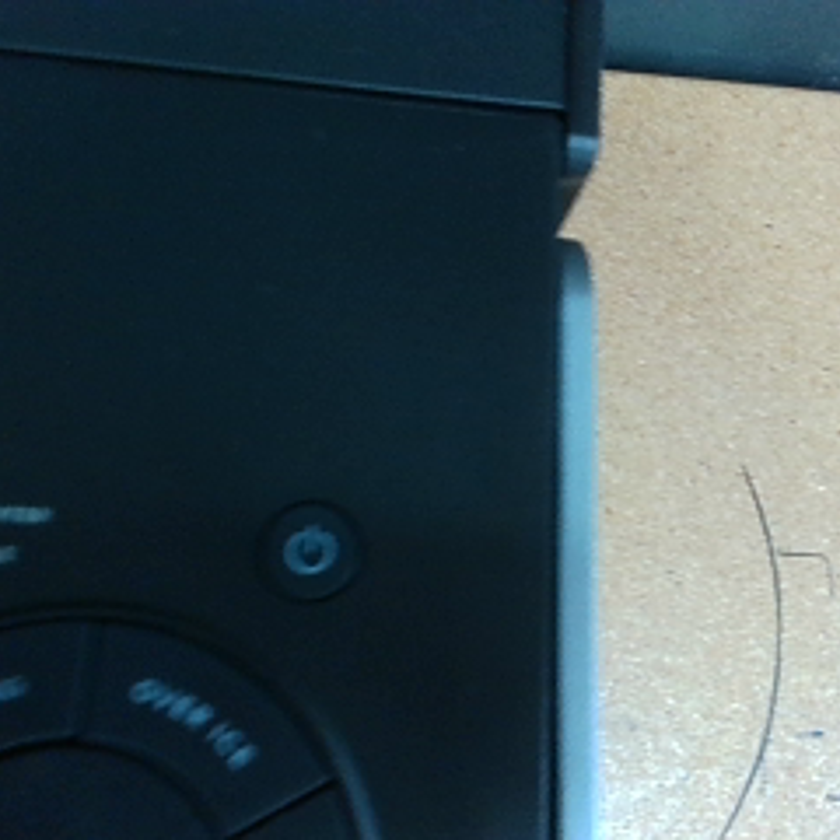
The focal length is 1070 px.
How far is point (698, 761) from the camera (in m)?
0.432
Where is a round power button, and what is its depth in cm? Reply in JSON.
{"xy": [313, 558], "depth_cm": 12.9}
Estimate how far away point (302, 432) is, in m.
0.134
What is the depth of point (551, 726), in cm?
12.7
